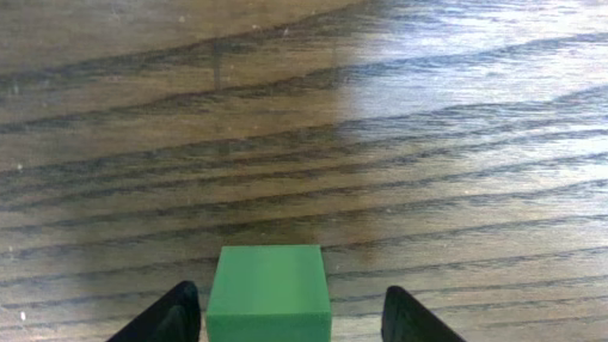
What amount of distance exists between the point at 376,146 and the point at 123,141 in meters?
0.059

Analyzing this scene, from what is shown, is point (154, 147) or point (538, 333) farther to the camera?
point (538, 333)

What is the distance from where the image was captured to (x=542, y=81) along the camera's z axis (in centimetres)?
9.0

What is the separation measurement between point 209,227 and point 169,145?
2.3cm

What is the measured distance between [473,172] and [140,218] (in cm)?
8.4

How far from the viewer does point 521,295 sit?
0.366 feet

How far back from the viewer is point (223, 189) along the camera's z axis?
0.095 m

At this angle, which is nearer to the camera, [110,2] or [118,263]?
[110,2]

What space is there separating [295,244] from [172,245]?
3.2 centimetres

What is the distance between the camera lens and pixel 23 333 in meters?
0.106

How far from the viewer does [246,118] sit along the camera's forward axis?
0.089 meters

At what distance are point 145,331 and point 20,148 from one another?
52 millimetres

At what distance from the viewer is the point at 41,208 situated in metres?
0.094

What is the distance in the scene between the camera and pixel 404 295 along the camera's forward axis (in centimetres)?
9.1

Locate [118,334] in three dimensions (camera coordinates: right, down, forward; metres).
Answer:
(-0.036, 0.032, 0.073)

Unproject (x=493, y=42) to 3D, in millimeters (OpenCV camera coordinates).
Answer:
(41, -28, 87)

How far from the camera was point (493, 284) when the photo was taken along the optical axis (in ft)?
0.359

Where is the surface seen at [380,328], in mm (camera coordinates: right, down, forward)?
(22, 46, 113)

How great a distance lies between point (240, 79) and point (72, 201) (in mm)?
52

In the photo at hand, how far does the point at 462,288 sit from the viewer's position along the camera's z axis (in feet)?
0.358
